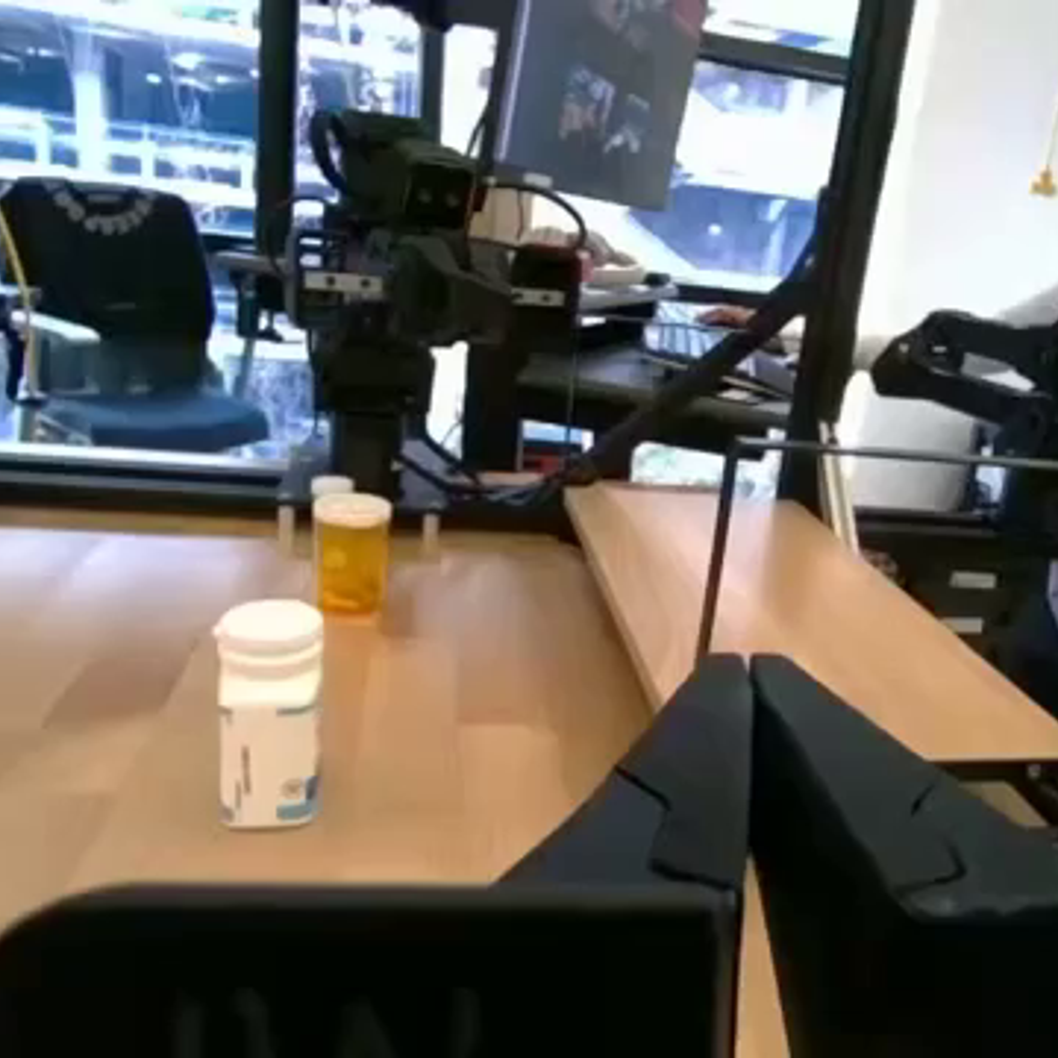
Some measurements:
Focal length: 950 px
Question: Before the grasp: does the white bottle located at (271, 633) fit within a 20 mm grip aperture? Return a boolean.
Answer: False

Question: Figure out the length of the white bottle located at (271, 633). No need to be exact.
Answer: 91 mm

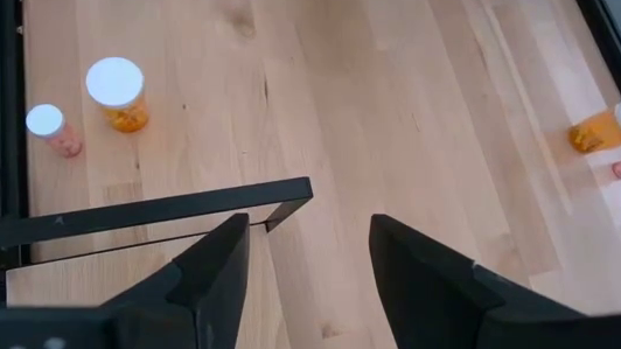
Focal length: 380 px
Question: Before the grasp: does the white cap located at (116, 75) fit within a 90 mm grip aperture? Return a boolean.
Answer: True

